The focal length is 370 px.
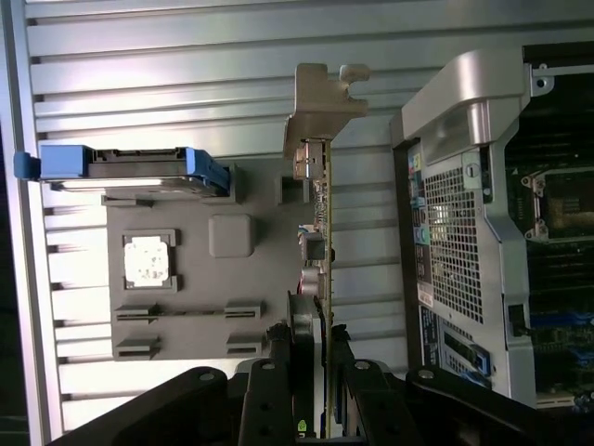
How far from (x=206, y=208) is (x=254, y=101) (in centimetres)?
12.4

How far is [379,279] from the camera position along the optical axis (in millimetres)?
390

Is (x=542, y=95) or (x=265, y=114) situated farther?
(x=265, y=114)

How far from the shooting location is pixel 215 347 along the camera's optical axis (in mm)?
382

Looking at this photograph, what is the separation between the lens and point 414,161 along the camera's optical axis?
35.5cm

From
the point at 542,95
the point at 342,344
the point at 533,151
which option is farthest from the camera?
the point at 533,151

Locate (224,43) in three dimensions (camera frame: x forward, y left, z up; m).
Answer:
(0.387, 0.077, 0.196)

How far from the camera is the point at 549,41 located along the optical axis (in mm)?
385

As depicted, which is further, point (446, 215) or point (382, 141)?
point (382, 141)

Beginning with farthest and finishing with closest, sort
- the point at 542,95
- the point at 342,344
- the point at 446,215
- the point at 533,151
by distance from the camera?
1. the point at 533,151
2. the point at 446,215
3. the point at 542,95
4. the point at 342,344

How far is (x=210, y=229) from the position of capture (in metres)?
0.243

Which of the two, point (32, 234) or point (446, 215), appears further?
point (32, 234)

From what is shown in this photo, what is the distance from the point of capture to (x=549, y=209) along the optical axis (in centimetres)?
37.2

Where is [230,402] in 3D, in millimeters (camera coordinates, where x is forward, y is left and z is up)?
(98, 18, -47)

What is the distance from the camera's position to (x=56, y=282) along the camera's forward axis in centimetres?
39.1

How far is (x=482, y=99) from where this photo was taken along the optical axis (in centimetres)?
22.5

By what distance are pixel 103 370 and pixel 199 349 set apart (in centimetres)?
11.0

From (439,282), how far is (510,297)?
0.098m

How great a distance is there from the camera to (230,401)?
0.098 m

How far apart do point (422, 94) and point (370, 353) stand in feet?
0.858

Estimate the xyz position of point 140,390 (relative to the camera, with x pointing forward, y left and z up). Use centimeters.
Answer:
(39.2, 16.8, -17.6)

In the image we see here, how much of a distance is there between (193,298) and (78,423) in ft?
0.625

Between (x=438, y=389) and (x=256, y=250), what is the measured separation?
0.980ft
